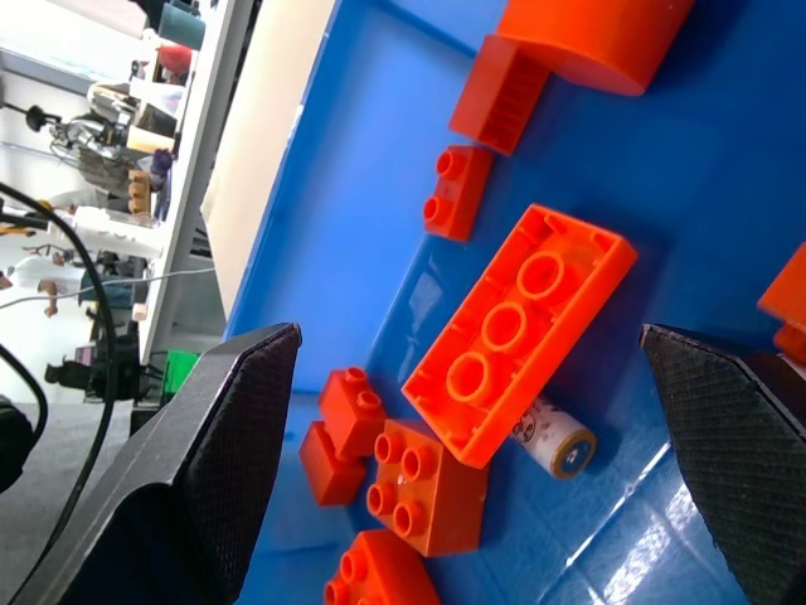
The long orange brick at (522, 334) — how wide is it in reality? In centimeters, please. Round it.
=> 3 centimeters
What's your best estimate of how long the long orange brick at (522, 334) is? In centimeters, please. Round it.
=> 6 centimeters
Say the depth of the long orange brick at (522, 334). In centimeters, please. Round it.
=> 12 centimeters
